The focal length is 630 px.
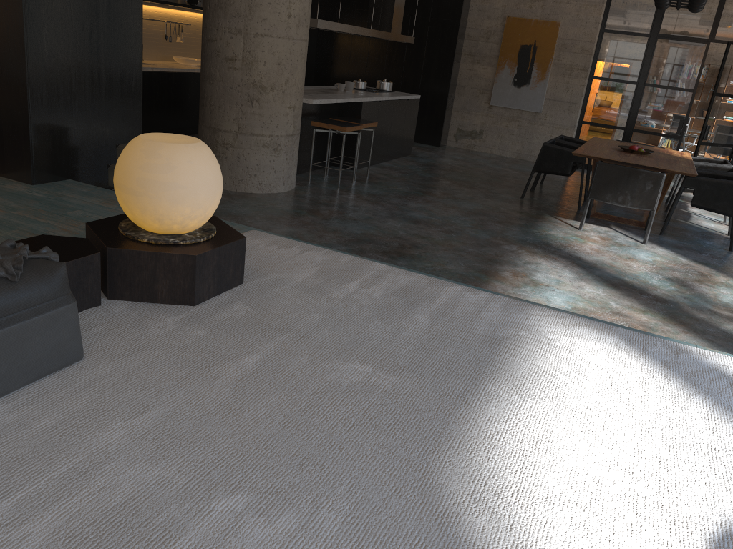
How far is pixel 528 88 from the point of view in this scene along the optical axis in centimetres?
1111

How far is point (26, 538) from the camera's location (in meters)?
1.42

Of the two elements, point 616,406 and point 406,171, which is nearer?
point 616,406

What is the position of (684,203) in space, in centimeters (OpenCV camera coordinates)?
(467, -104, 931)

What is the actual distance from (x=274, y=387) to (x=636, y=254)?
16.6 ft

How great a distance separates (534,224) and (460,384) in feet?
16.0

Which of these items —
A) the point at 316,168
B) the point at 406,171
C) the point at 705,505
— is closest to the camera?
the point at 705,505

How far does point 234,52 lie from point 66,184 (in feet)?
8.18

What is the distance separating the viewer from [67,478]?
1619 millimetres

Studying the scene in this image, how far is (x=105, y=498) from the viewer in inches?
61.8

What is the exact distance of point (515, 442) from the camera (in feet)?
6.68

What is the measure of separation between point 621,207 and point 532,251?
319 cm

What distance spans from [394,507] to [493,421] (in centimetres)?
59

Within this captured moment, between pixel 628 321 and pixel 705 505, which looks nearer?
pixel 705 505

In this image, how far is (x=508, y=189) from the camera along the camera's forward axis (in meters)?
8.62

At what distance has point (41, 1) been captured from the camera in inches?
154

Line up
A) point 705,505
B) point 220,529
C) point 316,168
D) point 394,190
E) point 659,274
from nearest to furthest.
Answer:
point 220,529 < point 705,505 < point 659,274 < point 394,190 < point 316,168

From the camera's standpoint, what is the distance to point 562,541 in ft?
5.36

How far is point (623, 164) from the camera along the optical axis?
7.33 meters

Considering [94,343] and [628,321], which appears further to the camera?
[628,321]

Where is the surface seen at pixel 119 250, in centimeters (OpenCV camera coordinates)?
(-100, -10, 258)

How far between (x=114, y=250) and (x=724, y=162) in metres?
8.56

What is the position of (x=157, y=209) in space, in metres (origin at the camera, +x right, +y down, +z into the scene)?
(-0.87, -0.27, 2.63)
